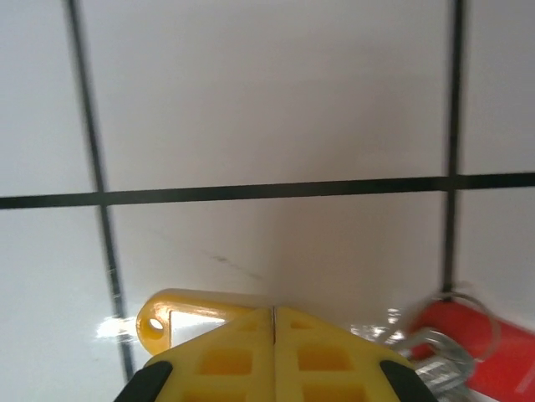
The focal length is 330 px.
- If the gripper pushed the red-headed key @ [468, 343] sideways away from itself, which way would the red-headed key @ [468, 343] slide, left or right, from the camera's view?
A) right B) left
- A
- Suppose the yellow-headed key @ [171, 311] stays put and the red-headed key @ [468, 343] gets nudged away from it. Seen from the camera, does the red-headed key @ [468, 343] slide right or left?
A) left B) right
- B
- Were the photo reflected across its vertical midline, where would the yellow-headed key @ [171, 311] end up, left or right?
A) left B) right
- B
